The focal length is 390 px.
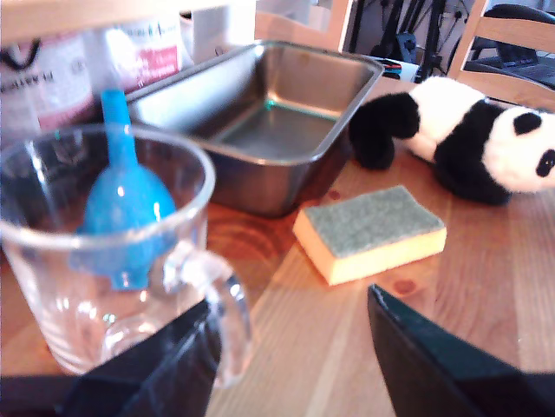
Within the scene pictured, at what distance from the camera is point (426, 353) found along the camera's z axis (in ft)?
0.290

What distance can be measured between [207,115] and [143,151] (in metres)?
0.159

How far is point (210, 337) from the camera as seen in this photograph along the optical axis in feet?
0.366

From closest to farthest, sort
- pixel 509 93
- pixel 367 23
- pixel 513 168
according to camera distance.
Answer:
pixel 513 168 → pixel 509 93 → pixel 367 23

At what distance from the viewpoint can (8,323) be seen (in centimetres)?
20.1

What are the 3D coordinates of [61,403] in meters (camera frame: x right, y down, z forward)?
(-0.031, 0.026, 0.054)

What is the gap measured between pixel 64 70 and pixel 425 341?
25.7cm

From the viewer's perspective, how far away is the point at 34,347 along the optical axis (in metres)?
0.193

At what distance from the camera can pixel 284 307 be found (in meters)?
0.228

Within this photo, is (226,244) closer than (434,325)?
No

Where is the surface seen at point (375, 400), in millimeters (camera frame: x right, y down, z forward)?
(42, 88, 189)

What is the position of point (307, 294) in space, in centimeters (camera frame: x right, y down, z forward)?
(1.2, 4.7, 23.8)

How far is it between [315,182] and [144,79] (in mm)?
160

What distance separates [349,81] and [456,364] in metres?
0.394

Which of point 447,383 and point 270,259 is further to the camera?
point 270,259

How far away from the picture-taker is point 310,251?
0.831 feet

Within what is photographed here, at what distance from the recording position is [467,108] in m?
0.343

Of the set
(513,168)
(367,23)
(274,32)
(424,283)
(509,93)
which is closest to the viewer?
(424,283)

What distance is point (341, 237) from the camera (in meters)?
0.245

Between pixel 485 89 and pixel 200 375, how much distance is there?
1224 mm

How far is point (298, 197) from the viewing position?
29.2cm

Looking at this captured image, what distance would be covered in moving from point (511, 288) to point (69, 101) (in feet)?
1.025

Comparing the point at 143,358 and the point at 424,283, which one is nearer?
the point at 143,358
